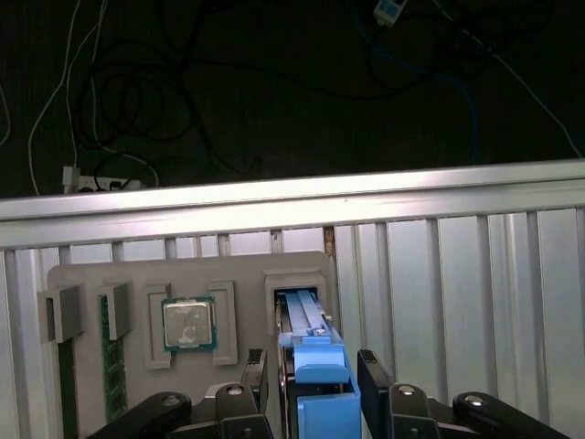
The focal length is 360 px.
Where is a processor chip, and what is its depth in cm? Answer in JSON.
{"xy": [189, 324], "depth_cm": 25.1}
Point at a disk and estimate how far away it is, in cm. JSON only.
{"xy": [322, 379], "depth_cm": 12.3}
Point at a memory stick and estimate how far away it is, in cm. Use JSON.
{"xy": [112, 358], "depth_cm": 24.6}
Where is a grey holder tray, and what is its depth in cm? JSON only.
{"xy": [138, 275], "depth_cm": 26.2}
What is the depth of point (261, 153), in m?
1.106
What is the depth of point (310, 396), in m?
0.119
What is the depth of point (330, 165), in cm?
111.5
